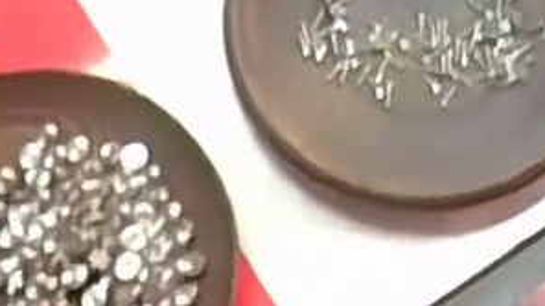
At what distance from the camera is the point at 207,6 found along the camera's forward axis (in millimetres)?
372

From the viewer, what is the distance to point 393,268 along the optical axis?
1.124 feet

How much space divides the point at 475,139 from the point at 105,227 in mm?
110

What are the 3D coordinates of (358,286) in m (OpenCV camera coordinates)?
(0.025, 0.039, 0.341)

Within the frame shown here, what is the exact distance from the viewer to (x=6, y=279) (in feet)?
1.13

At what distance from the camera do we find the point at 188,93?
1.191 ft

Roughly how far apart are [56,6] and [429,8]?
0.12 m

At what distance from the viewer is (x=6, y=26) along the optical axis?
37.6 cm

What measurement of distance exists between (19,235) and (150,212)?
1.52 inches

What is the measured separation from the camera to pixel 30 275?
1.130 ft

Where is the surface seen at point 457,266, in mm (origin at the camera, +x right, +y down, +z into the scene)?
(54, 33, 339)

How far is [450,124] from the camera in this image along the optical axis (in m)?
0.35

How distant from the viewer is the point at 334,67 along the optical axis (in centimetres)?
35.6

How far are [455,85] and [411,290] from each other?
0.06 metres

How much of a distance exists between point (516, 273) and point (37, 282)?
0.454 ft

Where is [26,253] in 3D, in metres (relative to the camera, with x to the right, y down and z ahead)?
(-0.070, 0.029, 0.346)

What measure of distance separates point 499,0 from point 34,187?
150 millimetres

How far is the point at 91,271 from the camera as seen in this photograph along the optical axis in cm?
34.0
